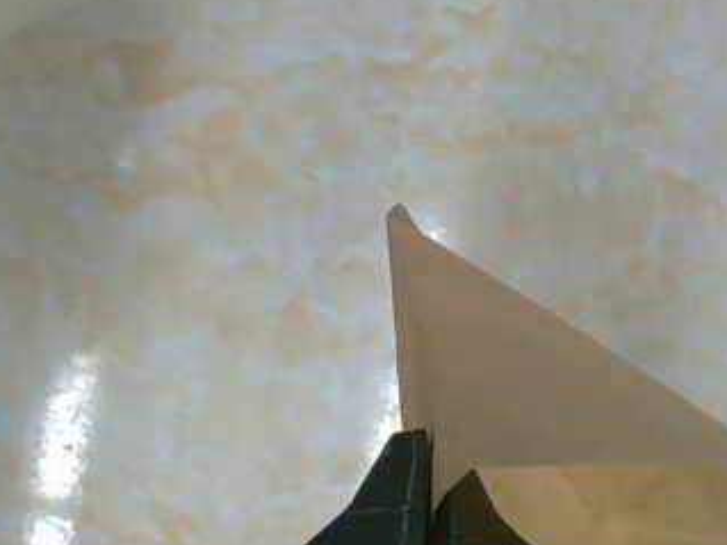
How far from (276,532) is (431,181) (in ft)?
0.610

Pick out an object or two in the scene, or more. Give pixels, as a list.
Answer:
- folded cone filter (570, 404)

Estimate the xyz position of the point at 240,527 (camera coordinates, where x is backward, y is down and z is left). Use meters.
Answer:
(-0.424, 0.123, 0.059)

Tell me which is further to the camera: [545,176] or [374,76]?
[545,176]

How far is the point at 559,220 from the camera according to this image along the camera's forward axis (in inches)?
17.83

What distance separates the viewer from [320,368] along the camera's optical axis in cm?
42.6

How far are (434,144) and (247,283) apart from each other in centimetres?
11.0

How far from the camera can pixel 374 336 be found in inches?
16.98

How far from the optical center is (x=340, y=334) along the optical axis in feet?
1.400

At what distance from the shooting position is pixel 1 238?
38.0cm

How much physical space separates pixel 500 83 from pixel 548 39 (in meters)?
0.033

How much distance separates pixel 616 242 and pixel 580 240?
2.2 cm

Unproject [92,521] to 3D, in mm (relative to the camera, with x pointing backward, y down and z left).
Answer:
(-404, 113, 123)

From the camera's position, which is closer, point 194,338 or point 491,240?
point 194,338

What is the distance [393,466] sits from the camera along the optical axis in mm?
126

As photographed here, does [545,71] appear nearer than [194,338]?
No

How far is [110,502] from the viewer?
0.406 meters

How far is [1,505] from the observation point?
0.392 metres
